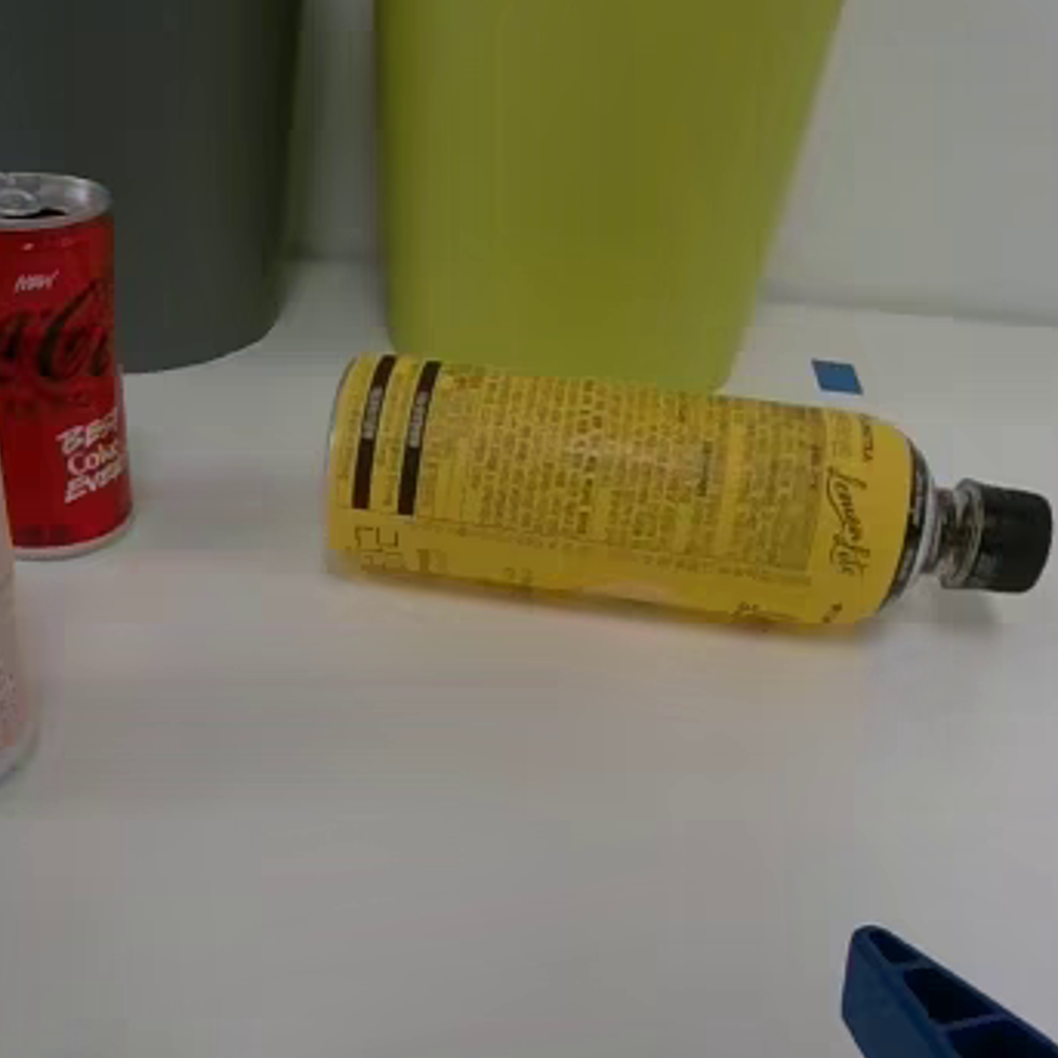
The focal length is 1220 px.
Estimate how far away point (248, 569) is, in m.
0.378
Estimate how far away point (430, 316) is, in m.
0.503
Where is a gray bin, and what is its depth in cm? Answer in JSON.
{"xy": [47, 13], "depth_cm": 40.4}
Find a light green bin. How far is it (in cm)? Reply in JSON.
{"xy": [612, 38], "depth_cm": 40.9}
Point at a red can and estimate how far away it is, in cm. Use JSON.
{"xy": [53, 362], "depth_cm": 34.3}
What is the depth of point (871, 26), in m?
0.560
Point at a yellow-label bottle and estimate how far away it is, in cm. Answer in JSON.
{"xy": [636, 491], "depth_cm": 33.4}
